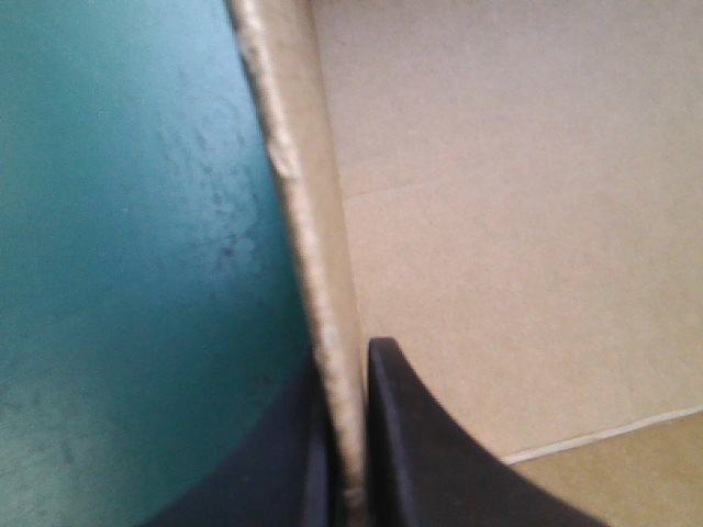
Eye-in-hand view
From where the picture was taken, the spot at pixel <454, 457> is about 7.2cm away.
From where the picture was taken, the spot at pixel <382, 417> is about 8.6cm away.
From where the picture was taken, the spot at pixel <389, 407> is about 8.7cm away.
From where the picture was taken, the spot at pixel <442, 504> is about 6.1cm away.
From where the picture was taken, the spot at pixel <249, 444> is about 7.8cm away.
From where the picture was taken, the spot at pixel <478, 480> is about 6.6cm away.
